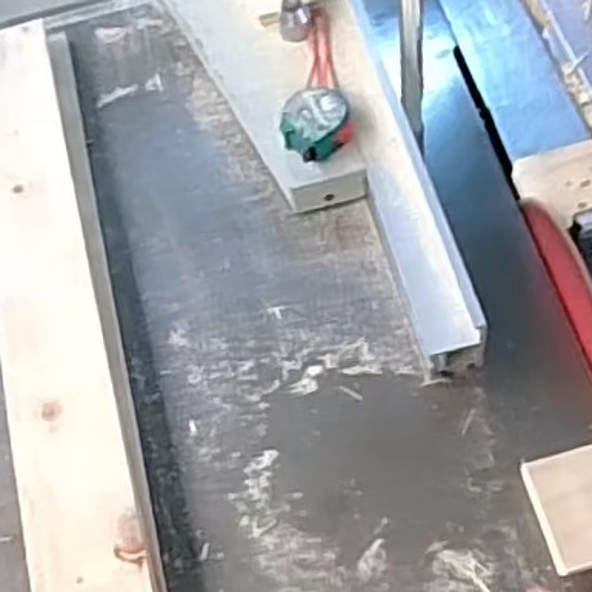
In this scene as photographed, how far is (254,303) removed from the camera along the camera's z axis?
0.837 meters

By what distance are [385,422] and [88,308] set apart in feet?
0.913

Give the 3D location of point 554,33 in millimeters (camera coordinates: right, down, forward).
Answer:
(276, -280, 959)

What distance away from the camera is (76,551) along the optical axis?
68.9 cm

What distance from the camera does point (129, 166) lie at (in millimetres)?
923

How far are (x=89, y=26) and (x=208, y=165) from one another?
9.44 inches

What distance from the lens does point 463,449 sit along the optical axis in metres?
0.745

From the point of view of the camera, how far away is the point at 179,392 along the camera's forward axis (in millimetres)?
800

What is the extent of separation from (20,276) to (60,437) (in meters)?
0.164

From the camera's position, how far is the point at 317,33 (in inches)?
36.24

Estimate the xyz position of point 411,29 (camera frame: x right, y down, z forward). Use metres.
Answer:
(0.118, -0.270, 0.921)

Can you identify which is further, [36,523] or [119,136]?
[119,136]

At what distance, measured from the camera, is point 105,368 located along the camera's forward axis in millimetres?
776

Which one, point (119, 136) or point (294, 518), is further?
point (119, 136)

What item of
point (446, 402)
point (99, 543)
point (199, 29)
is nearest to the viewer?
point (99, 543)

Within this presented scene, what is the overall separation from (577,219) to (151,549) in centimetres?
45.6

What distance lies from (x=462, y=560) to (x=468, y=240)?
0.301 m

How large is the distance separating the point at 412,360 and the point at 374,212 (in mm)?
145

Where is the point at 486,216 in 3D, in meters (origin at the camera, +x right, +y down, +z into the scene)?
(0.183, -0.076, 0.857)

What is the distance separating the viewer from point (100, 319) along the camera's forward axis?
799 mm

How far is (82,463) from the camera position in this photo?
721 millimetres

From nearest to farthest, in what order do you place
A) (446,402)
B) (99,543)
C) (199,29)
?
(99,543) < (446,402) < (199,29)

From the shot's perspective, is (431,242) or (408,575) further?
(431,242)
